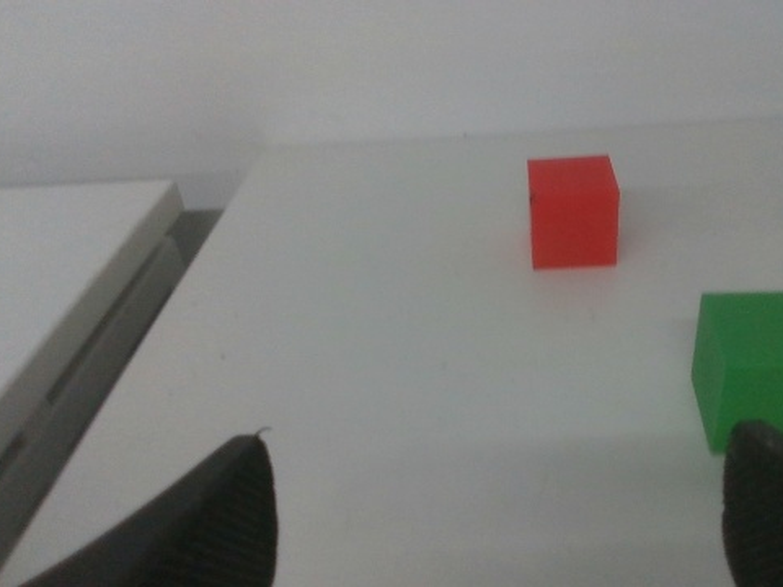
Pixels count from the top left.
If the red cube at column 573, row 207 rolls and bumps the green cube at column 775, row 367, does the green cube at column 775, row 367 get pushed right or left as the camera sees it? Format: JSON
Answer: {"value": "right"}
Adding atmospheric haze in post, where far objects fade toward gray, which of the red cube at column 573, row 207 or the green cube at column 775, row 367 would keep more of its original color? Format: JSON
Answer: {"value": "the green cube"}
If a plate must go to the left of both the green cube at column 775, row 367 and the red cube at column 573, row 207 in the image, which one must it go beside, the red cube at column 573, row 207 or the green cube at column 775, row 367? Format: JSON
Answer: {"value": "the red cube"}
